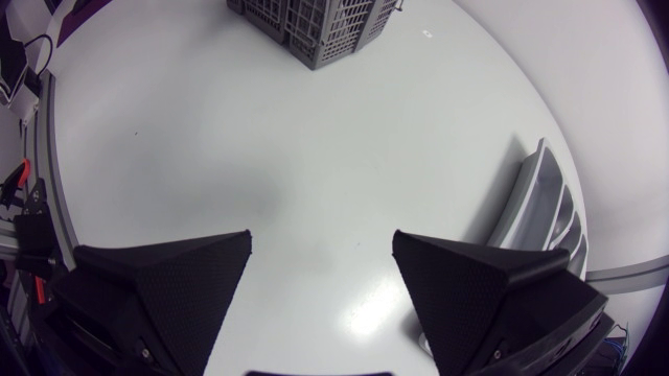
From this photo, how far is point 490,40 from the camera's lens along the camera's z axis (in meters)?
0.406

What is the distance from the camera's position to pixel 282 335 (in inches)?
7.24

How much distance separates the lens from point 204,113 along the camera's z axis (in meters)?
0.231

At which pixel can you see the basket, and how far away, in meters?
(313, 21), 0.195 meters

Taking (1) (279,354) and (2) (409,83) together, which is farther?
(2) (409,83)

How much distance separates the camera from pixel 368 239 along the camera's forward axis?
22.4 centimetres

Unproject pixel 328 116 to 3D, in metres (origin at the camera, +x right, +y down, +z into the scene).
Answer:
(0.004, -0.065, 0.254)

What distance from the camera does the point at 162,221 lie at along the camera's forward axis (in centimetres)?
19.2

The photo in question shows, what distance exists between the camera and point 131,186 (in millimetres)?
193

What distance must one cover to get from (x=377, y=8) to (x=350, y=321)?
32.8cm

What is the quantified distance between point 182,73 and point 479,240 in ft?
1.406

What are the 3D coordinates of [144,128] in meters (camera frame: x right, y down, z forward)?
(-0.207, -0.054, 0.212)

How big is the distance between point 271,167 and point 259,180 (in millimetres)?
17

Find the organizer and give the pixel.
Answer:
(538, 204)

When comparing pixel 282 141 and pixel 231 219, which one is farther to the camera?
pixel 282 141

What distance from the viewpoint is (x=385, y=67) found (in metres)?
0.292

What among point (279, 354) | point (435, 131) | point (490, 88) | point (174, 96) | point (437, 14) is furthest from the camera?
point (437, 14)

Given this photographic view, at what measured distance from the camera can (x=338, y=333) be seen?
0.633 feet

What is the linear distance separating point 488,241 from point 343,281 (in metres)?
0.194
